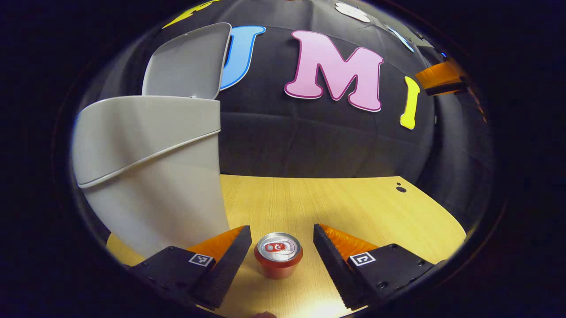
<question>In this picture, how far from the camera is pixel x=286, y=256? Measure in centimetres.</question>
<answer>12.6 cm</answer>
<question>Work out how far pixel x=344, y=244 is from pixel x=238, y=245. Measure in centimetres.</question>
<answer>8.7 cm</answer>
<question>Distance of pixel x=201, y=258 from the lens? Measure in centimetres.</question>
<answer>6.0 cm</answer>
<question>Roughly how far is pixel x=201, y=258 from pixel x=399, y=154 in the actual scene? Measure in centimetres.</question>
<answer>78.2 cm</answer>
